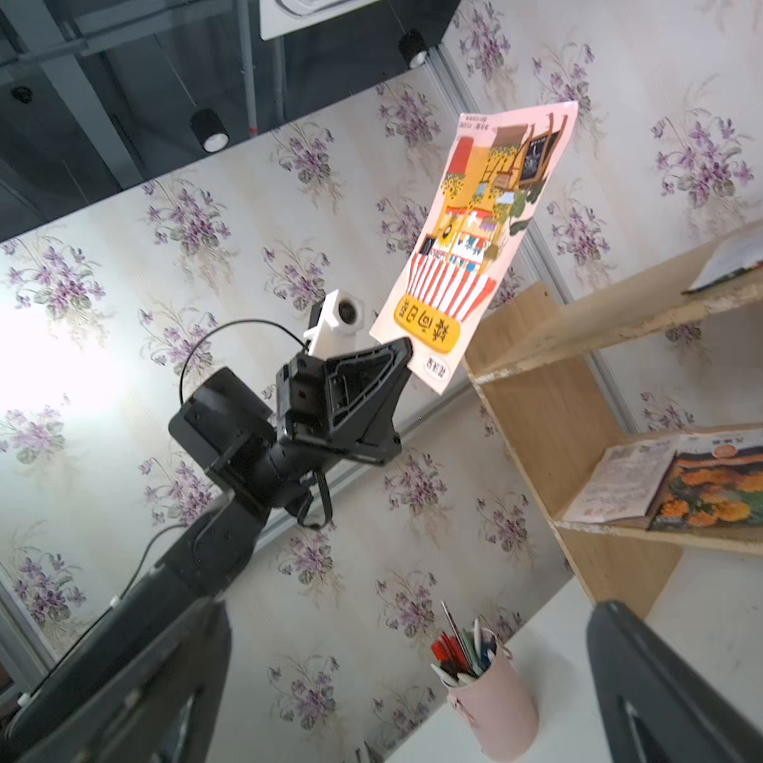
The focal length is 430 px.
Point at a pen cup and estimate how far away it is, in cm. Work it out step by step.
Pixel: (494, 706)
Edges: (469, 725), (524, 688)
Span in the image = sqrt((524 - 469)**2 + (725 - 688)**2) = 66 px
Real span ~ 8.5 cm
Depth = focal length * real span / span in the image = 430 * 8.5 / 66 = 55.4 cm
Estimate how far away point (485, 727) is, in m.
0.558
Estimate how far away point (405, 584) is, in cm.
77.2
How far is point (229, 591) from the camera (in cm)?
68.6
